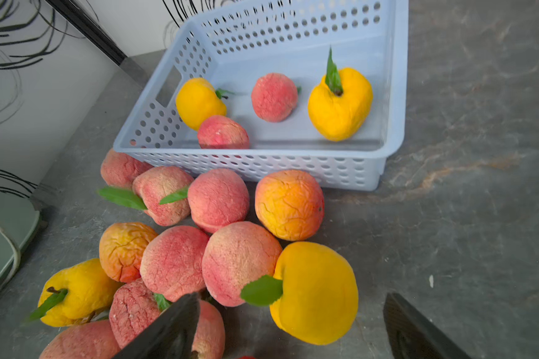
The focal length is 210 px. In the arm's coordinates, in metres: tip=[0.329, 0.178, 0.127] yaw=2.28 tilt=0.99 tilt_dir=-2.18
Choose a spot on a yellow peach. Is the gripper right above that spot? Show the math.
Yellow peach: at (317, 290)
Where the gripper would land: (321, 302)
Error right in the image ≈ -0.001 m
Error up in the image ≈ 0.008 m
Image right, in the arm's axes = (cos(yaw), sin(yaw)) = (cos(2.28), sin(2.28)) = (-0.651, 0.759)
Image up, in the arm's axes = (-sin(yaw), cos(yaw)) = (-0.759, -0.651)
Move = error right × image right + error up × image up = -0.001 × (-0.651, 0.759) + 0.008 × (-0.759, -0.651) = (-0.005, -0.006) m
Goal = tip + move = (0.329, 0.178) + (-0.005, -0.006) = (0.324, 0.172) m
Length of the move = √((-0.005)² + (-0.006)²) = 0.008 m
Lined up (within 0.02 m)? 0.008 < 0.02, so yes
